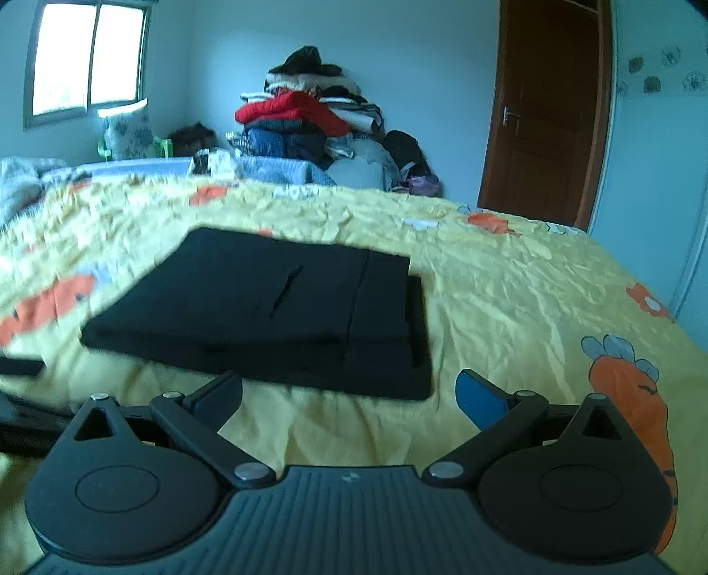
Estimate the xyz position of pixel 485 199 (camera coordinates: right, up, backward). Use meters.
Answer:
(0.968, 0.713, -2.168)

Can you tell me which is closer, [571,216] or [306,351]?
[306,351]

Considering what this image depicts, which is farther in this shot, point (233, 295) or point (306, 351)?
point (233, 295)

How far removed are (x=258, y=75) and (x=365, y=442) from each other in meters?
2.835

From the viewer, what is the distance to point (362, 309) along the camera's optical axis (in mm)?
243

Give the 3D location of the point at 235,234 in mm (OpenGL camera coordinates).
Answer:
(-133, 73, -357)

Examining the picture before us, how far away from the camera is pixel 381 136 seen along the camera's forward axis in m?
2.143

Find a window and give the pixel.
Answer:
(89, 58)

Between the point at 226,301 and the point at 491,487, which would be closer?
the point at 491,487

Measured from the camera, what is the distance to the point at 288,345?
21.2 centimetres

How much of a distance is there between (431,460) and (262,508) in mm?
148

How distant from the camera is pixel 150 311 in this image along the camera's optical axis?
23.5cm

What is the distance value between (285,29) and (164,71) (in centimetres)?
110.7

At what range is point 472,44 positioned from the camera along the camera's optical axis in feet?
5.622

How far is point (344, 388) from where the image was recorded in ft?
0.683

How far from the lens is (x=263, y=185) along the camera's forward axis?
725mm

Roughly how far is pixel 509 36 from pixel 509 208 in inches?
51.40

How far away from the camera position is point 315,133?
1.740 meters
